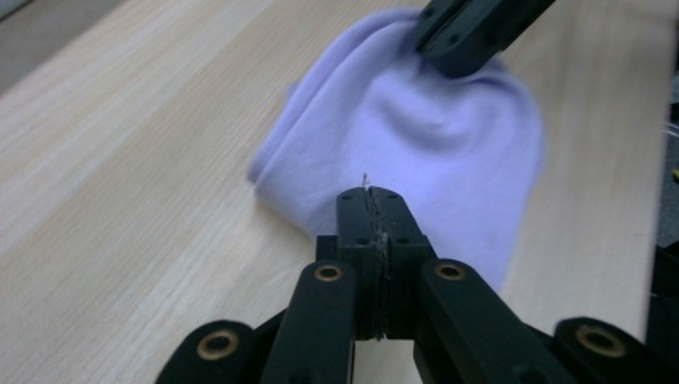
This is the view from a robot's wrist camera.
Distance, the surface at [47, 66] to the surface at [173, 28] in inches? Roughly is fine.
2 inches
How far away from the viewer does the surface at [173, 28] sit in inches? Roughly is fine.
6 inches
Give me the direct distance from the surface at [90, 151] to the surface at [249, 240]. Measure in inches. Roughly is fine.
3 inches
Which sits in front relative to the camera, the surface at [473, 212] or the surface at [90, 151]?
the surface at [473, 212]
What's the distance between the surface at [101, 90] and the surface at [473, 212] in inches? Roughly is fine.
6 inches
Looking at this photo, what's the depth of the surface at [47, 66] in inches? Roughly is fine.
5 inches
